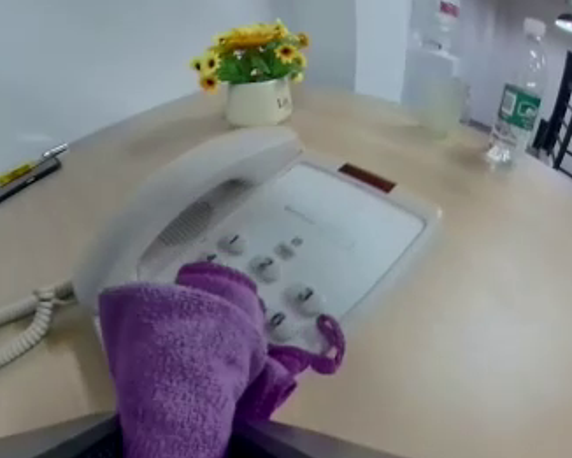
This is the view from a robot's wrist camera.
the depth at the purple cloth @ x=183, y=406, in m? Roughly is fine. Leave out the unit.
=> 0.06
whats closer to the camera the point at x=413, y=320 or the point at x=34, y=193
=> point at x=413, y=320
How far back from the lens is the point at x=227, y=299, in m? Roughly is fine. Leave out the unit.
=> 0.09
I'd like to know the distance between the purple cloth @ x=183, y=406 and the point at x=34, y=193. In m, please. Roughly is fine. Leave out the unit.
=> 0.52
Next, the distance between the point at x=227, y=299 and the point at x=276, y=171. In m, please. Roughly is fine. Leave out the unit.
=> 0.13
